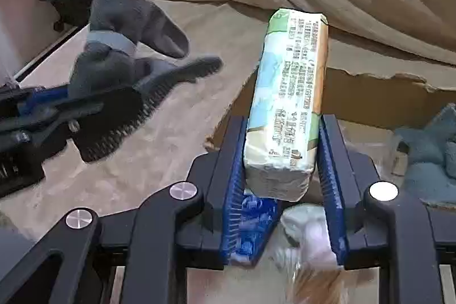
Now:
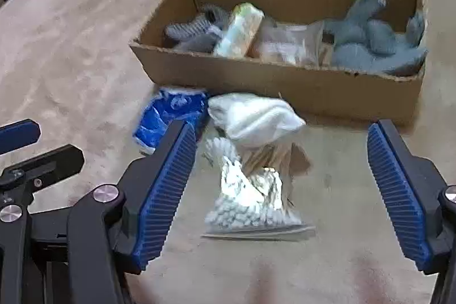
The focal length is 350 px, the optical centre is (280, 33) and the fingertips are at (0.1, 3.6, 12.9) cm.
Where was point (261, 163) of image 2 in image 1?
[333, 281]
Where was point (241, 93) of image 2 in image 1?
[316, 206]
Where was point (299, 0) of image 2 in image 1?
[376, 102]
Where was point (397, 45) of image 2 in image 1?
out of view
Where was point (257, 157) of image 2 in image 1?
[330, 276]
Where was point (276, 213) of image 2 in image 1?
out of view
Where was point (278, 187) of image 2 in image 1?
[345, 301]
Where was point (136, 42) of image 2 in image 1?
[210, 142]
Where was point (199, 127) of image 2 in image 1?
[269, 230]
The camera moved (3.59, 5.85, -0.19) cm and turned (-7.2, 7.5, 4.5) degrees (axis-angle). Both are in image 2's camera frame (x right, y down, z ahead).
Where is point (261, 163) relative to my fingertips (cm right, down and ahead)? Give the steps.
Match in image 1: (333, 281)
Lens distortion: too large to triangulate
Depth by eye: about 24.4 cm
Right of the camera: about -1.4 cm
Down from the camera: about 9.5 cm
From the fingertips = (right, down, depth) - fingertips = (-1.4, 9.5, 24.4) - (0.1, 3.6, 12.9) = (-1.5, 5.9, 11.5) cm
Is that point where the fingertips would close? no
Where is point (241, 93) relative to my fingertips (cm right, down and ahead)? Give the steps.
Match in image 1: (316, 206)
Lens distortion: too large to triangulate
Depth by eye: about 30.1 cm
Right of the camera = (x - centre x) * depth / focal length = (241 - 280) * 30.1 / 350 = -3.4 cm
Down from the camera = (y - centre y) * depth / focal length = (93 - 33) * 30.1 / 350 = 5.2 cm
From the fingertips = (right, down, depth) - fingertips = (-3.4, 5.2, 30.1) - (0.1, 3.6, 12.9) = (-3.5, 1.6, 17.2) cm
Is that point where the fingertips would close? no
